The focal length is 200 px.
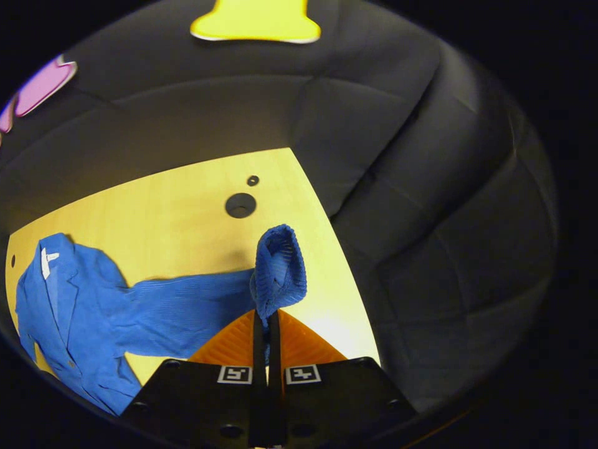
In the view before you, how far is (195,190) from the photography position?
32.7 cm

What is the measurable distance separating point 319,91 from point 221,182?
269mm

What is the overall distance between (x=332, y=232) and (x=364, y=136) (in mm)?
305

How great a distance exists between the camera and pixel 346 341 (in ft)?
0.821

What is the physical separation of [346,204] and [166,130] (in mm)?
628

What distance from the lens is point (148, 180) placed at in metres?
0.314

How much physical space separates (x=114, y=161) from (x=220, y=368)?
417 millimetres

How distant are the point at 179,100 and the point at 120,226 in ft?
0.884

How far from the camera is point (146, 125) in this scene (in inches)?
8.23

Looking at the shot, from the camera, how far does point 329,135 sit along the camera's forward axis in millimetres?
411

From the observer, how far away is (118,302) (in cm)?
18.0

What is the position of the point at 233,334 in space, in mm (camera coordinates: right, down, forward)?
(-35, 74, 95)

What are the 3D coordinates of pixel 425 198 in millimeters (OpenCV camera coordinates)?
(378, -86, 498)

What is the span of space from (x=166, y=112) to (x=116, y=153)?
13.7 centimetres

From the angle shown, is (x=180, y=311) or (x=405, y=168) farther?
(x=405, y=168)

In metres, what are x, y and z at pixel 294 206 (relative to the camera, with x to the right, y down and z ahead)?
(-0.008, -0.037, 0.357)

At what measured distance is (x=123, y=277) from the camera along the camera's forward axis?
20.9 cm

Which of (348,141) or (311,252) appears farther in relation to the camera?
(348,141)

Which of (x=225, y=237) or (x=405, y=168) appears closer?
(x=225, y=237)

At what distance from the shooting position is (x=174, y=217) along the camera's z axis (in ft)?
0.946

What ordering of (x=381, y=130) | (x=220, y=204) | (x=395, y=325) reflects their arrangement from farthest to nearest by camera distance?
(x=395, y=325), (x=381, y=130), (x=220, y=204)

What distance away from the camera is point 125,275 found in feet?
0.694

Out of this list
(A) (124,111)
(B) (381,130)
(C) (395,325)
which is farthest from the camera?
(C) (395,325)
